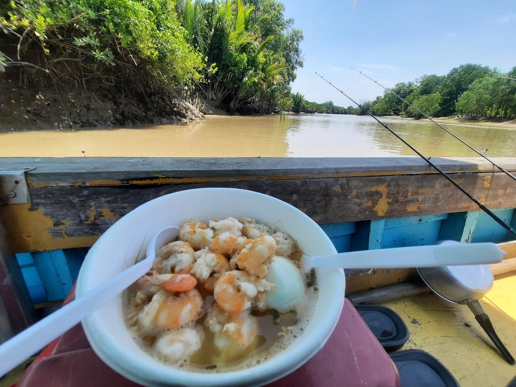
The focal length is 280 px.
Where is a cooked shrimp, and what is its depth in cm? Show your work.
Position in the image: (170, 310)
Edges: (138, 320), (202, 299)
Span in the image = √((202 - 138)² + (320 - 299)²) = 67 px
True span ≈ 3.5 cm
Depth = focal length · true span / span in the image = 280 · 3.5 / 67 = 14.6 cm
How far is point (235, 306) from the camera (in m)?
0.150
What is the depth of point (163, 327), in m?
0.143
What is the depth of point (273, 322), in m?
0.161
